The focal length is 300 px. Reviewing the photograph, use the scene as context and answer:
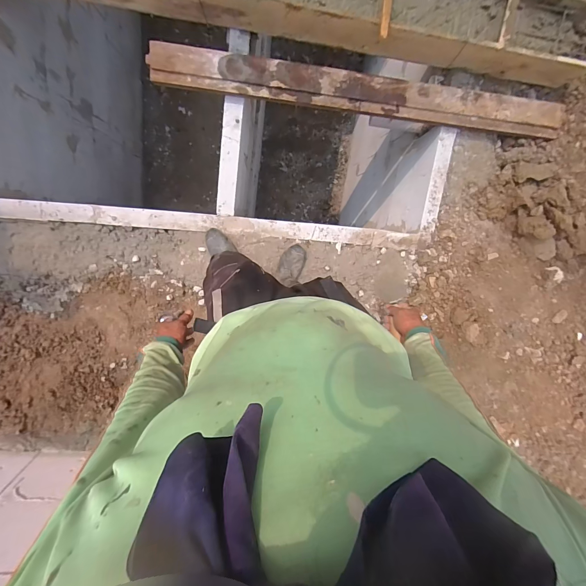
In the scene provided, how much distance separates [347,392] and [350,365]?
0.148 ft

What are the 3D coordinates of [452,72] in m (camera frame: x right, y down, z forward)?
(0.652, -0.899, 1.213)

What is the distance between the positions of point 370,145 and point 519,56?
1.026m

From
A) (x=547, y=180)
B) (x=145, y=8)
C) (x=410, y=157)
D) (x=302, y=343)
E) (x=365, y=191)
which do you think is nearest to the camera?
(x=302, y=343)

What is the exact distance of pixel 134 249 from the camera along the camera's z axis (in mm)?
1263

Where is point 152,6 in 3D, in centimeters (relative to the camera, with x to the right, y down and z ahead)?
(-48.1, -98.2, 101.6)

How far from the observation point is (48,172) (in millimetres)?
1463

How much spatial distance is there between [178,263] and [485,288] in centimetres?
136.7

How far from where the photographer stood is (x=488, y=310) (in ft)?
4.356

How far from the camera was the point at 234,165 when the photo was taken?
1.224 m

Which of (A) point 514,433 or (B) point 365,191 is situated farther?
(B) point 365,191

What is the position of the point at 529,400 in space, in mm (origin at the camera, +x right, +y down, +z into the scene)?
(1039, 473, 1304)

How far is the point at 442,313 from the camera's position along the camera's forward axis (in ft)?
4.509

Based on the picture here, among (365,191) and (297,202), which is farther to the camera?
(297,202)

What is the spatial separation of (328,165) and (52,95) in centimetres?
189.6

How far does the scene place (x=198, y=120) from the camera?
8.116 ft

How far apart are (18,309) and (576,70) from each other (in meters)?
2.400

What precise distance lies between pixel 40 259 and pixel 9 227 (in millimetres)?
163

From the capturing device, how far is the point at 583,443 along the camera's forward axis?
4.312 ft

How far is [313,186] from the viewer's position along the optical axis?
267.1cm

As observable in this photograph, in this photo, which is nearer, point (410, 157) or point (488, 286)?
point (488, 286)

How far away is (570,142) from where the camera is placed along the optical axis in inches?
49.36

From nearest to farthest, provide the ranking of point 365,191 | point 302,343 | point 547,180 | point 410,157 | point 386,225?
point 302,343, point 547,180, point 410,157, point 386,225, point 365,191
